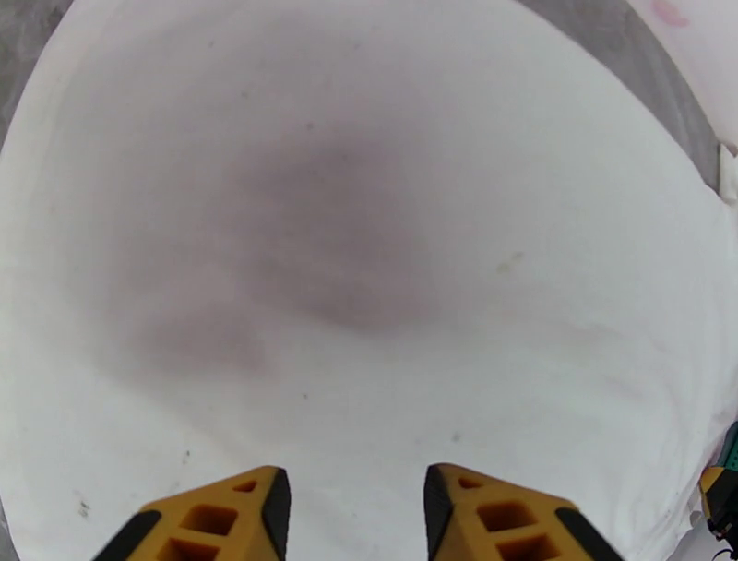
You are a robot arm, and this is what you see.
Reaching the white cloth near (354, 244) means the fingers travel zero centimetres to the left, four centimetres up and six centimetres forward.
